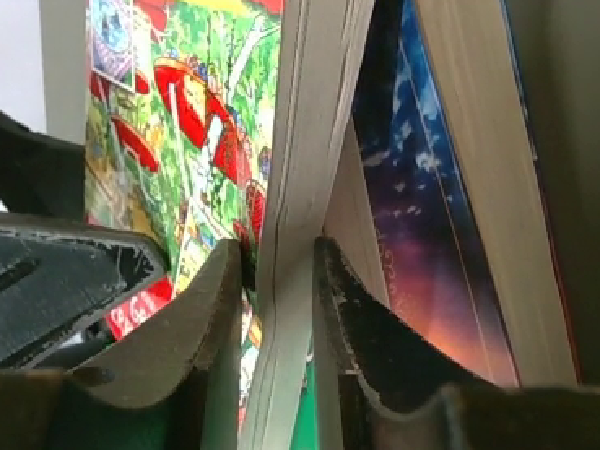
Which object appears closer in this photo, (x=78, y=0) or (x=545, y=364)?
(x=545, y=364)

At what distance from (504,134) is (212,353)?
82 millimetres

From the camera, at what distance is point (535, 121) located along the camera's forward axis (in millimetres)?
140

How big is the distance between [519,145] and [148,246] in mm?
104

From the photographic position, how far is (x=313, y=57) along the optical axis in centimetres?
11.1

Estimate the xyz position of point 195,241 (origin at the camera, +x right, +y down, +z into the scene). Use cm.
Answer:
(-2.6, 0.4, 15.9)

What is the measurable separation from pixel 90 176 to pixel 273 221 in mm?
126

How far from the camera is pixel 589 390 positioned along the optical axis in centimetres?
3.5

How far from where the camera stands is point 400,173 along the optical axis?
139 millimetres

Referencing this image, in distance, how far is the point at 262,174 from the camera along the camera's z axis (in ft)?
0.402

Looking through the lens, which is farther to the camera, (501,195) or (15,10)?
(15,10)

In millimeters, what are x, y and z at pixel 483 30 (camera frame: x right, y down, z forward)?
(40, -42, 135)

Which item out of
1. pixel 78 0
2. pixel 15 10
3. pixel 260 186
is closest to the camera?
pixel 260 186

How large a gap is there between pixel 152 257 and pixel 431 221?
8.5 centimetres

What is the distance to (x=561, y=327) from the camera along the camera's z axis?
0.139 meters

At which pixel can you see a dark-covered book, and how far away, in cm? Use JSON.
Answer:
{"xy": [426, 177], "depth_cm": 13.3}

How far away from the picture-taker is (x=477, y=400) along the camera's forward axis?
34 millimetres

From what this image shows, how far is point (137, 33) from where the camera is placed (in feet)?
0.535
